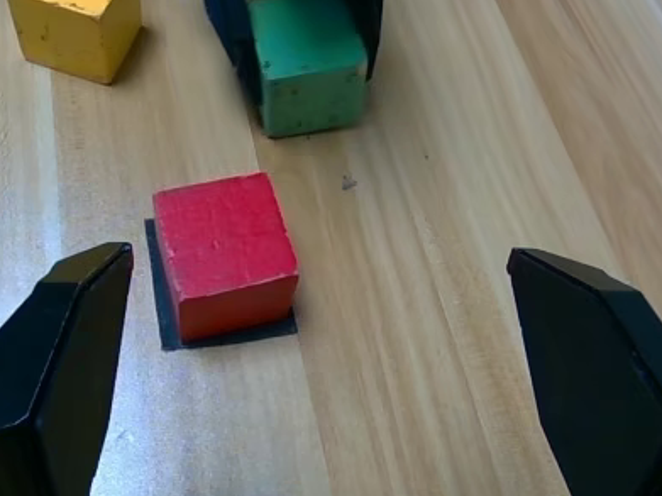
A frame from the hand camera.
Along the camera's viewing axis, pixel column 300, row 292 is 25.8 centimetres out.
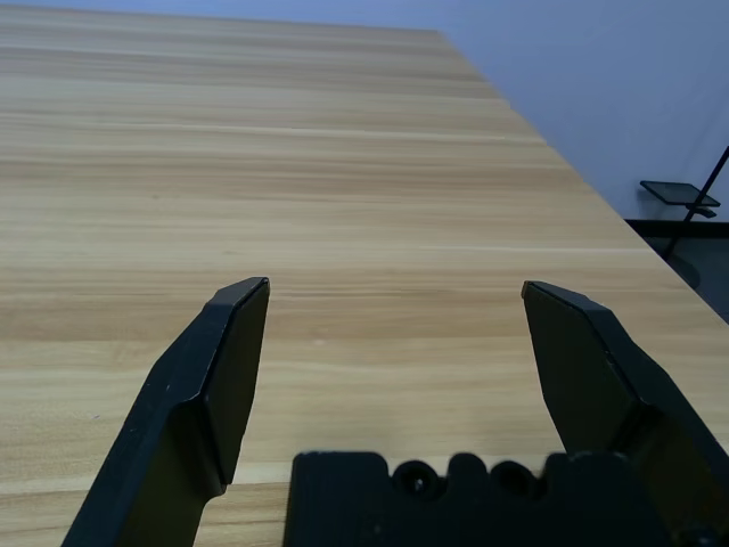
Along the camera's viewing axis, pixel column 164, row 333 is 24.6 centimetres out.
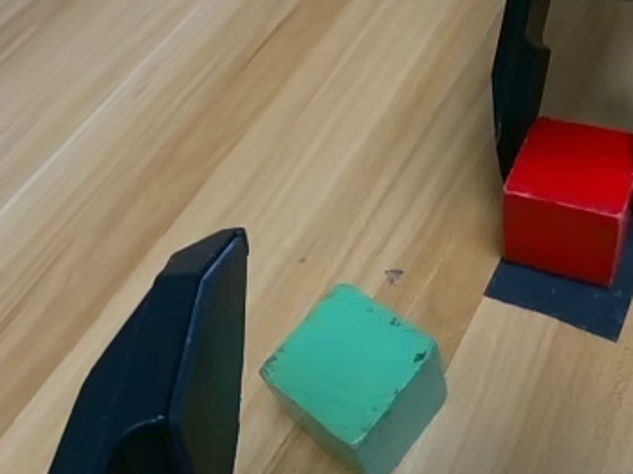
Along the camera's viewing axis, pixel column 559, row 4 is 34.9 centimetres out.
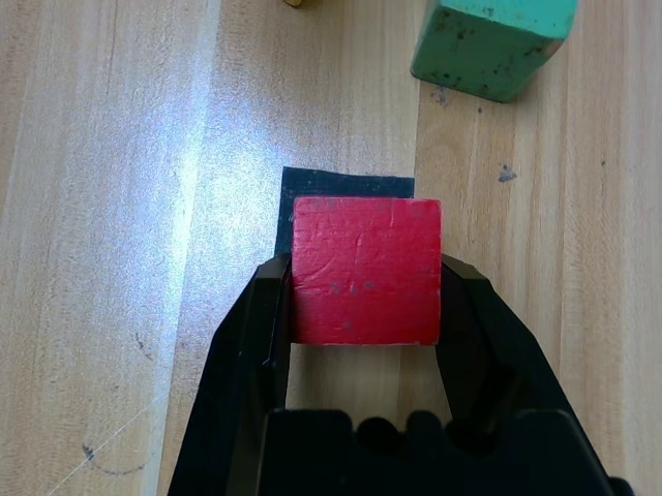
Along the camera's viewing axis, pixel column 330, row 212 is 11.7 centimetres out.
